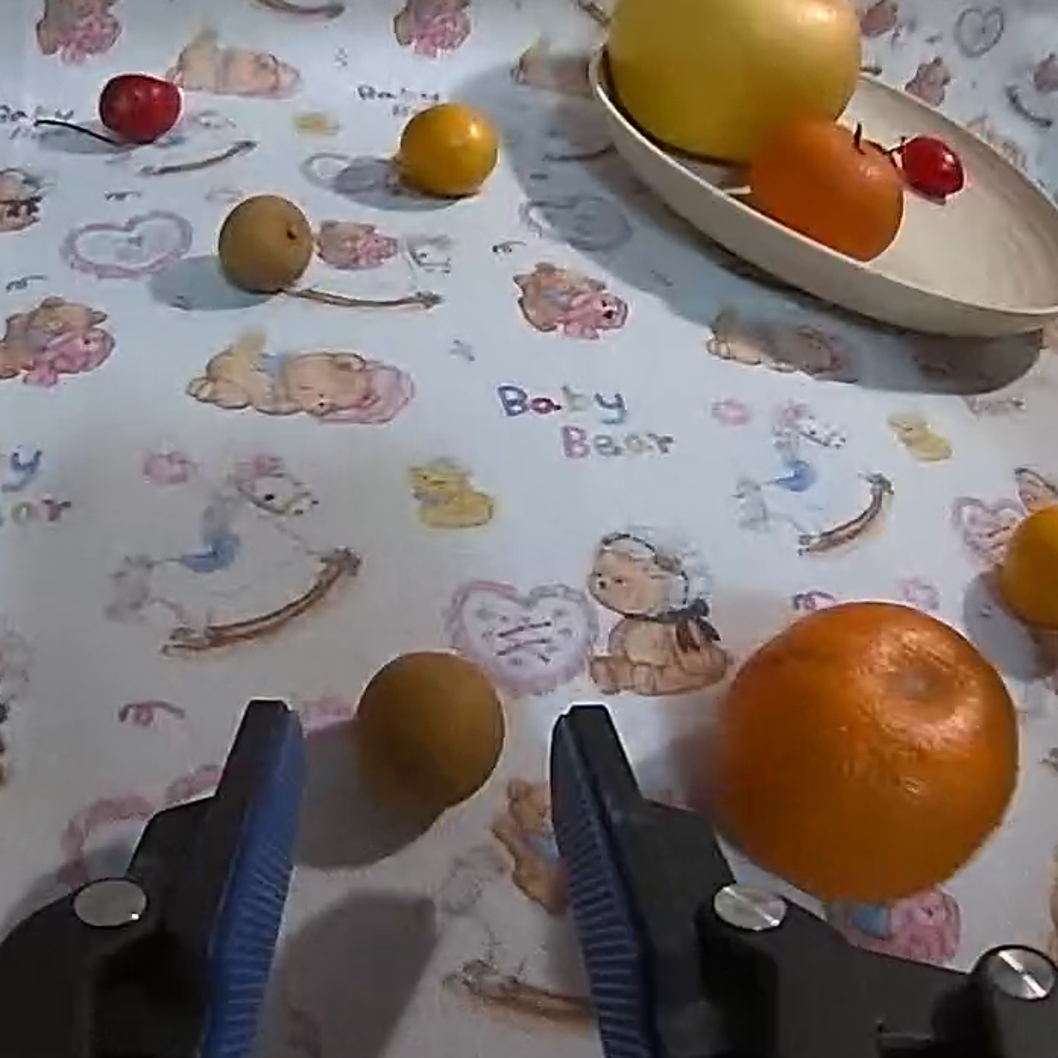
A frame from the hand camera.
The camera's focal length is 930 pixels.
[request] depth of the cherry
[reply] 0.264m
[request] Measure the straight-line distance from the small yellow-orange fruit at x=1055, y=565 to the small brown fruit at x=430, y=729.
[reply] 0.147m
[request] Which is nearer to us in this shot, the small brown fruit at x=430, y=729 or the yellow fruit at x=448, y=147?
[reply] The small brown fruit
